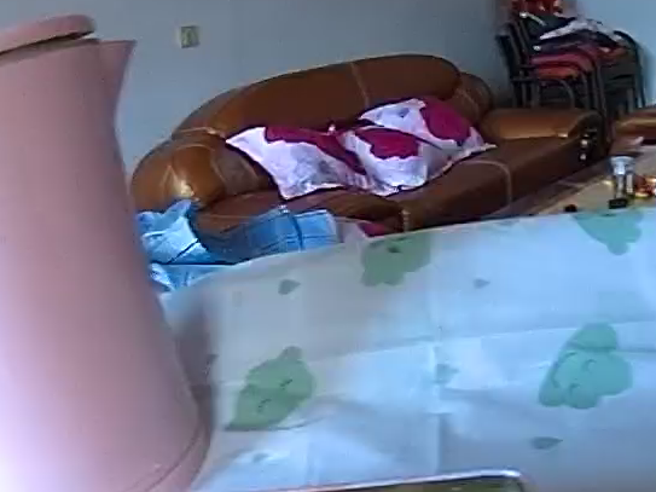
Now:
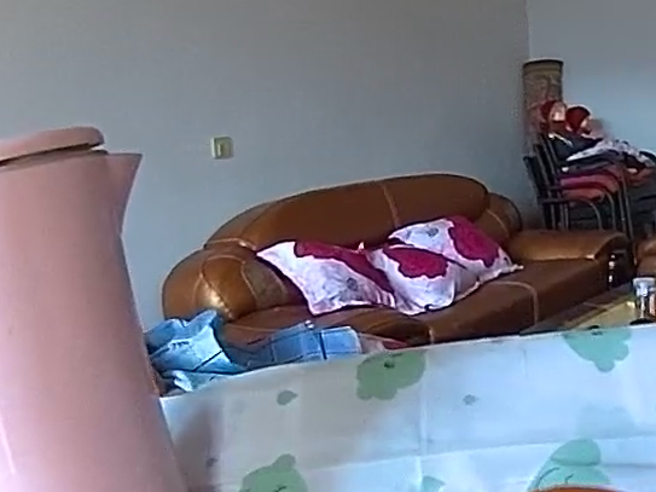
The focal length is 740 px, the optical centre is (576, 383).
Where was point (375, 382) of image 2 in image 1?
[380, 268]
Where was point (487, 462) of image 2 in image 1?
[502, 347]
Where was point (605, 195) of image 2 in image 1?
[578, 73]
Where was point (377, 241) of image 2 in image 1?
[348, 123]
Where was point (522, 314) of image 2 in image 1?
[495, 194]
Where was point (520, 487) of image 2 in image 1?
[538, 373]
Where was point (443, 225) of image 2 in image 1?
[414, 105]
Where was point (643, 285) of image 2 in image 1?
[620, 164]
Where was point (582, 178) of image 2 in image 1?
[555, 57]
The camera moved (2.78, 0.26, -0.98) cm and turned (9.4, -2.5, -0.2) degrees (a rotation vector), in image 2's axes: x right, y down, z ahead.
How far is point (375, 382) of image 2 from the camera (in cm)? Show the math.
Match in image 1: (380, 268)
Lens distortion: too large to triangulate
Depth by eye: about 45.0 cm
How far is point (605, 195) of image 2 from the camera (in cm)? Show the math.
Match in image 1: (578, 73)
Lens distortion: too large to triangulate
Depth by eye: about 407.0 cm
